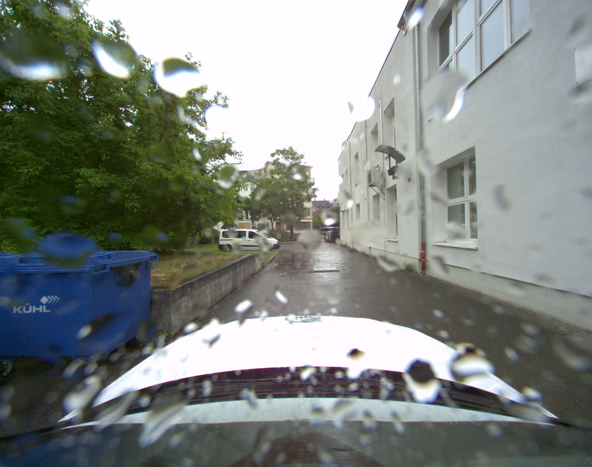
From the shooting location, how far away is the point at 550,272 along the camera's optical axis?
351 centimetres

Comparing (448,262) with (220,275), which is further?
(448,262)

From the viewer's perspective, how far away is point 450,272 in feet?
19.6

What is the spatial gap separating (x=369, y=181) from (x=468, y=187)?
5.10 meters

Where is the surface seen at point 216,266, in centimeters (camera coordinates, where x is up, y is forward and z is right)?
(-85, 549, -208)

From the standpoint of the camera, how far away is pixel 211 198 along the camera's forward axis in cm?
815

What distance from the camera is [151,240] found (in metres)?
6.42

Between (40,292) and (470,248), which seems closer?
(40,292)

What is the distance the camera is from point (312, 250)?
1775 centimetres

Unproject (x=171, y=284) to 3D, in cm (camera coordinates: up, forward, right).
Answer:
(-85, 360, -209)

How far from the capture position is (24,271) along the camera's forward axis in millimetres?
2264

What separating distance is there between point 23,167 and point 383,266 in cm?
1054

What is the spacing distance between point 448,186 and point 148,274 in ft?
26.0

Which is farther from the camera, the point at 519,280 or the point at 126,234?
the point at 126,234

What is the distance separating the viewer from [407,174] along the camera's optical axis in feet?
25.9

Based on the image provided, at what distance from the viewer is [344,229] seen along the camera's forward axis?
71.5 feet

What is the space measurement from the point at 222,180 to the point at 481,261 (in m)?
8.77

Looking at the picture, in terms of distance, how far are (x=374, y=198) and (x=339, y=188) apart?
448 inches

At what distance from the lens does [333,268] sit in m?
9.37

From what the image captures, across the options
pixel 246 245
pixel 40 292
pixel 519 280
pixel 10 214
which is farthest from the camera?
pixel 246 245

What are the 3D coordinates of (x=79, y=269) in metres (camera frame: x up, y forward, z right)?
(-0.37, 2.25, -2.24)

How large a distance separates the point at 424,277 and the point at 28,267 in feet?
26.6

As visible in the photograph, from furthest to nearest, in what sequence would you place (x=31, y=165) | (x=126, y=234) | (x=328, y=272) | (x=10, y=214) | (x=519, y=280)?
(x=328, y=272) > (x=126, y=234) > (x=10, y=214) > (x=31, y=165) > (x=519, y=280)
